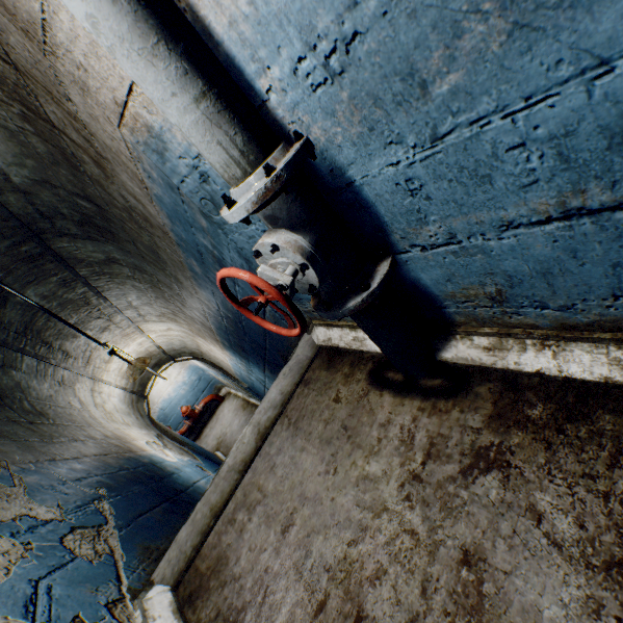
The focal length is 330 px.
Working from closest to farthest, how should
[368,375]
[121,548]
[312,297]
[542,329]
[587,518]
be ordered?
[587,518], [542,329], [312,297], [368,375], [121,548]

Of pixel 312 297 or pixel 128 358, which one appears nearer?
pixel 312 297

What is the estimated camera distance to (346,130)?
922mm

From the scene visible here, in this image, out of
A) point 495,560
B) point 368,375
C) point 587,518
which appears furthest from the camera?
point 368,375

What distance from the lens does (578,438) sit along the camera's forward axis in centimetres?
103

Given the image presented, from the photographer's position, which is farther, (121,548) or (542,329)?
(121,548)

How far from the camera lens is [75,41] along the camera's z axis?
1.20m

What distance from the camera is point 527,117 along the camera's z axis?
2.24 ft

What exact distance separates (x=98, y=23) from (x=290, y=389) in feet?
5.93

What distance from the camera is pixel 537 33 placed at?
58 cm

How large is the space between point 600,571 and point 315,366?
151 cm

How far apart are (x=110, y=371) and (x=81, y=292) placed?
183 cm

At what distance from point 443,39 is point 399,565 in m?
1.46

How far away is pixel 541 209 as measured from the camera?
0.82 metres

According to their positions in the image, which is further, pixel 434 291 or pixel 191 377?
pixel 191 377

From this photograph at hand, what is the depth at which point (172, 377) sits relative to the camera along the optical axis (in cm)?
984

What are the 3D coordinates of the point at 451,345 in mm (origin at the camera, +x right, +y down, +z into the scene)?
(607, 149, 1444)

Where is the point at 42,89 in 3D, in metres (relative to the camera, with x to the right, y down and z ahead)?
(-1.28, -1.05, 1.58)

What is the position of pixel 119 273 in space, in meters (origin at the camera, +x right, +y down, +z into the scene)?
(-2.02, -0.40, 3.48)

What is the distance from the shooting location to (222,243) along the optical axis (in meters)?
1.96

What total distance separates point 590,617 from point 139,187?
2.47m

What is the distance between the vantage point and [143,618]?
1468mm

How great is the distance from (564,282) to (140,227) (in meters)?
2.56
